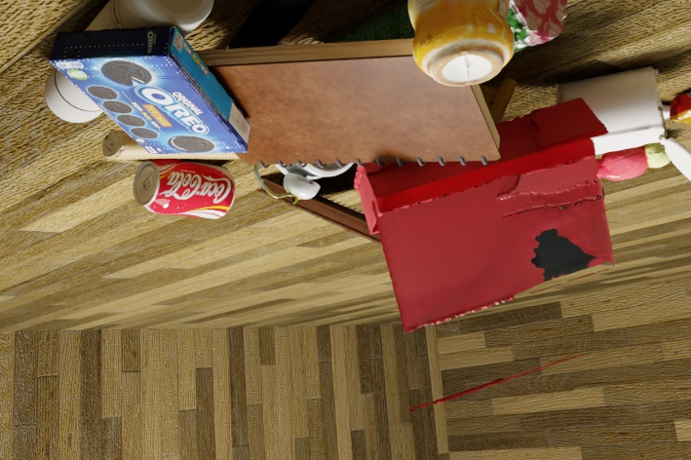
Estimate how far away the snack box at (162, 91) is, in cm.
62.8
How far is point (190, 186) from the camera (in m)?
1.004
